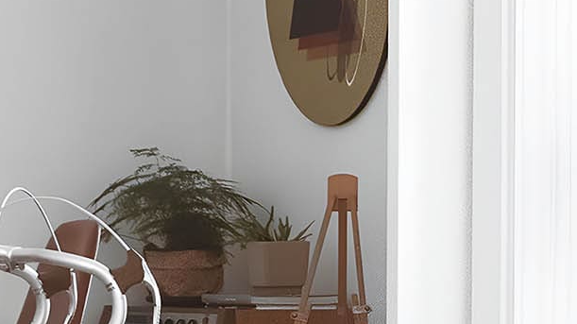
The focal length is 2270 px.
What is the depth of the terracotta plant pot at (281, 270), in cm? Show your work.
Endpoints: (244, 252), (310, 252)
Physical size ~ 18.1 cm
Size in pixels = 310 - 244 = 66 px
Distance = focal length * physical size / size in pixels = 2270 * 18.1 / 66 = 622.5 cm
